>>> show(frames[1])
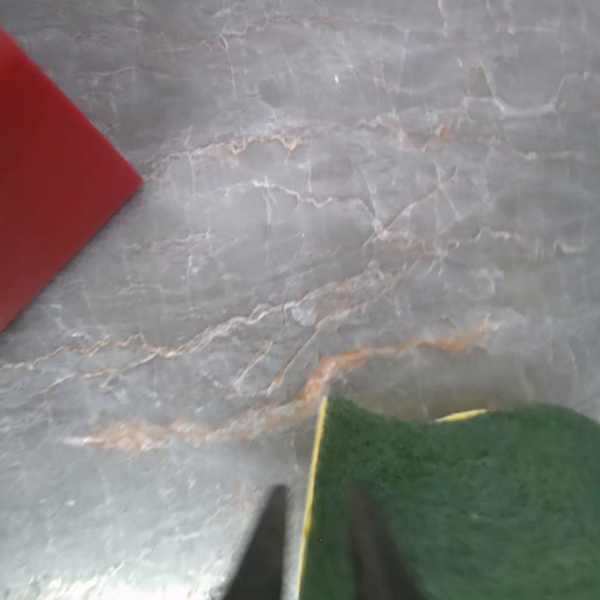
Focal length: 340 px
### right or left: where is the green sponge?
Right.

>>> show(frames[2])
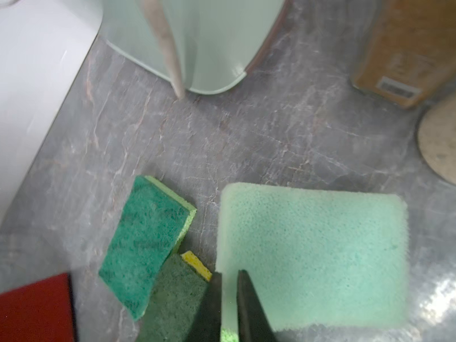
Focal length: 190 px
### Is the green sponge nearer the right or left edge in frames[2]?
Left.

